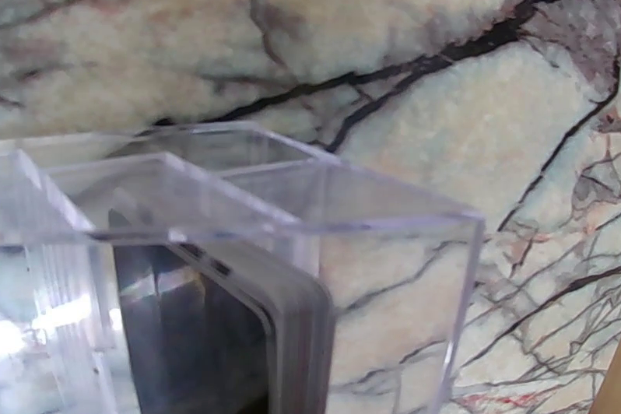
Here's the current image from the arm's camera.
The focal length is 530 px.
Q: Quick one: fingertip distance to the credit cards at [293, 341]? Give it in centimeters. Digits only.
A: 2.6
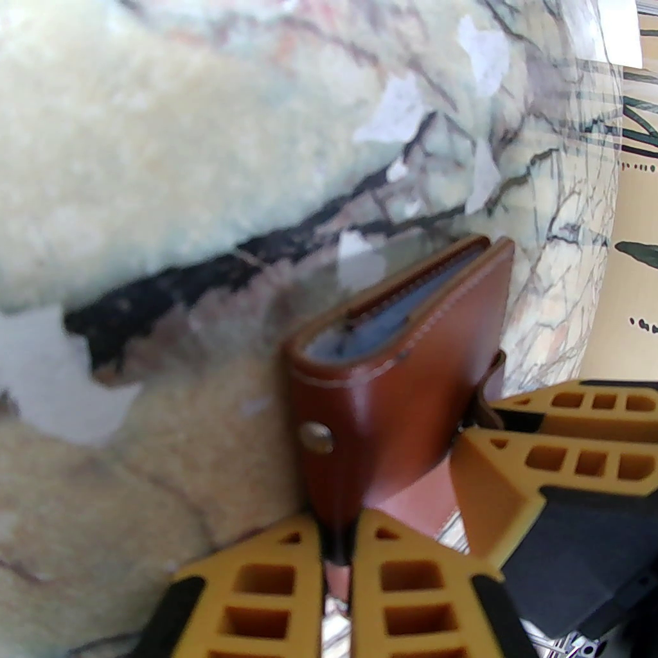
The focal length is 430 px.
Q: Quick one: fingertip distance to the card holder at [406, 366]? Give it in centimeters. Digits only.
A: 4.6
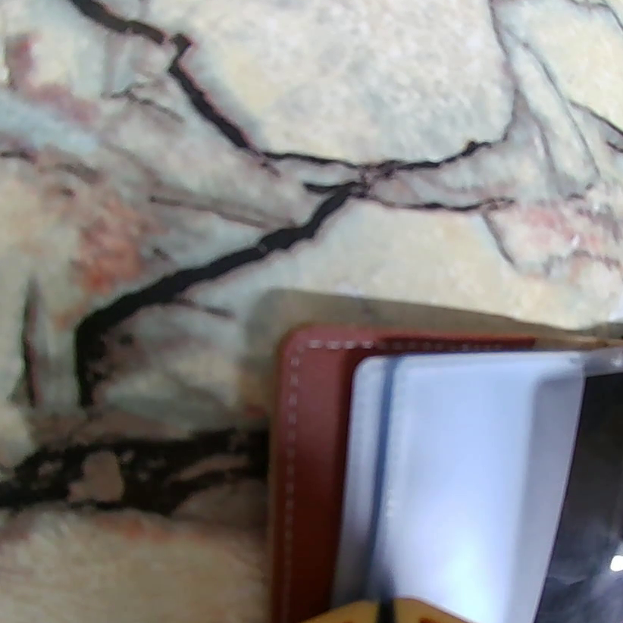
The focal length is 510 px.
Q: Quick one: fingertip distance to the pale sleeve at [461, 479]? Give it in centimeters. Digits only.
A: 3.1
